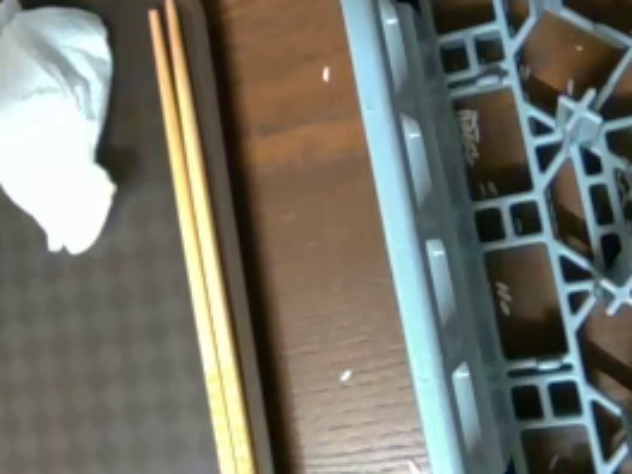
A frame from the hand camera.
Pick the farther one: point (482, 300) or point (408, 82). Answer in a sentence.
Comparing point (408, 82) and point (482, 300), the more distant object is point (482, 300).
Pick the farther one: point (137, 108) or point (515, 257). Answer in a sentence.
Comparing point (515, 257) and point (137, 108), the more distant object is point (137, 108).
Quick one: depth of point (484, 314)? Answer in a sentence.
Relative to the camera, point (484, 314) sits at a depth of 29.7 cm.
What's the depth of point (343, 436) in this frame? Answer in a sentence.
The range from the camera to point (343, 436) is 33.5 cm.
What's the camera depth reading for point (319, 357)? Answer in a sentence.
The estimated depth of point (319, 357) from the camera is 33.8 cm.
